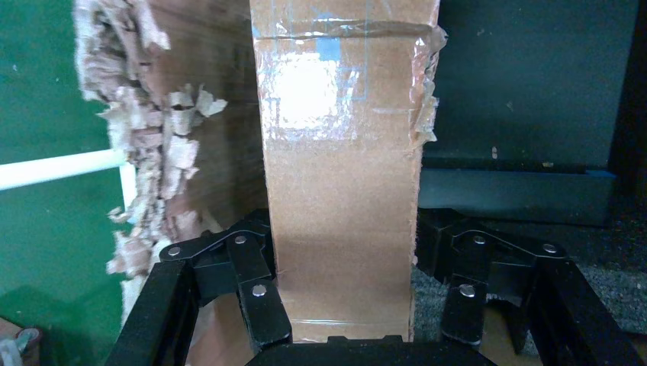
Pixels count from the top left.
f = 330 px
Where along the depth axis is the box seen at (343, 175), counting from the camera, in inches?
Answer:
roughly 4.6 in
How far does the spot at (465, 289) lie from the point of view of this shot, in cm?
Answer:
roughly 9.2 cm
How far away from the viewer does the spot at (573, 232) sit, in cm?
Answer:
roughly 25.2 cm
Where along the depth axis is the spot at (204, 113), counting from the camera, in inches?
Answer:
roughly 5.5 in
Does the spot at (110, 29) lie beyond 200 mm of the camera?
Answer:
no
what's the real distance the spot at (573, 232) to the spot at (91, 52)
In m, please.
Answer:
roughly 0.313 m
